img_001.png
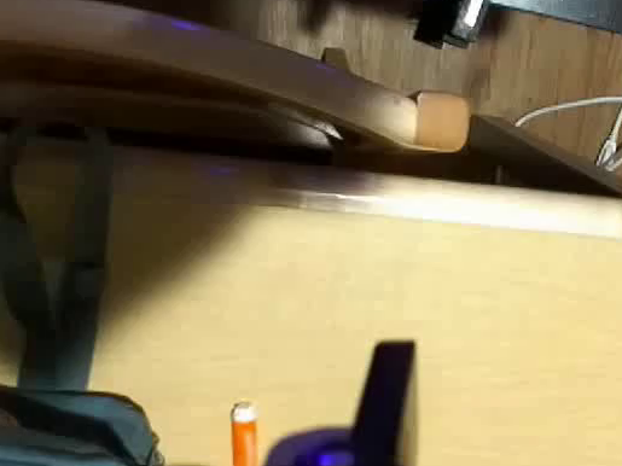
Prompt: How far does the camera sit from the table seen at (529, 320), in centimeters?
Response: About 65 cm.

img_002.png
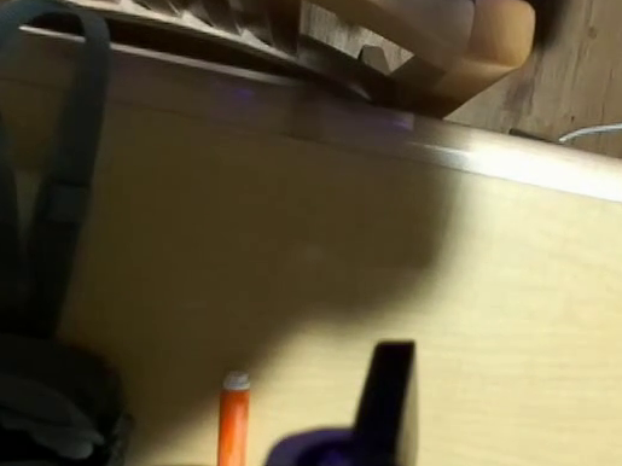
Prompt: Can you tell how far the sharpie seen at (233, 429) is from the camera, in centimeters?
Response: About 55 cm.

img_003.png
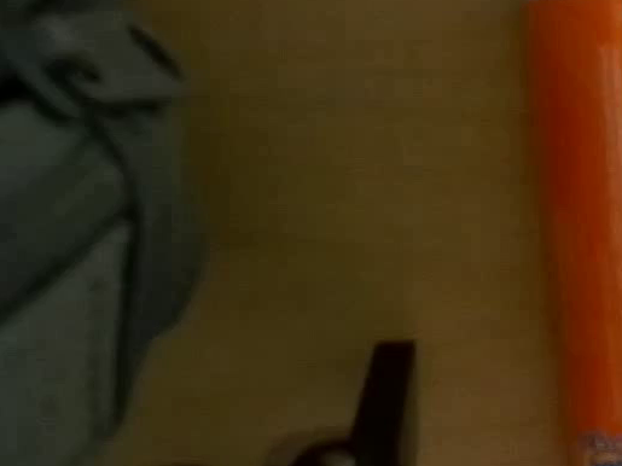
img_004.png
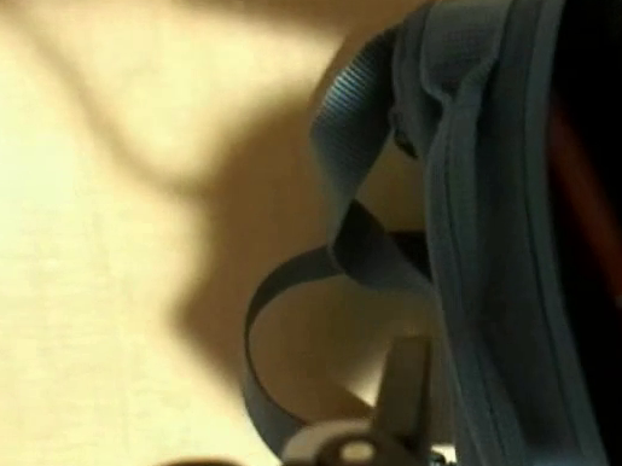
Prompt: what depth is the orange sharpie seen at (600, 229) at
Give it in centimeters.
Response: About 29 cm.

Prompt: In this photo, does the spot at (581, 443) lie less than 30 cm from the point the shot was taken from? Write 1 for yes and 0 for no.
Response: 1

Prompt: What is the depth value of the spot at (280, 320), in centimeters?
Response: About 39 cm.

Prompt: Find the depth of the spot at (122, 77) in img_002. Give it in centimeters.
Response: About 52 cm.

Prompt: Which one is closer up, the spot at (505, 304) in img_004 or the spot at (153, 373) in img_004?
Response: The spot at (505, 304) in img_004.

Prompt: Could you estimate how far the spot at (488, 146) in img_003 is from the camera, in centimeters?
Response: About 15 cm.

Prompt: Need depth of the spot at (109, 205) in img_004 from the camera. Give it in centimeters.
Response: About 42 cm.

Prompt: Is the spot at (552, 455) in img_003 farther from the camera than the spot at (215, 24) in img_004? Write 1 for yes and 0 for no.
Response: 0

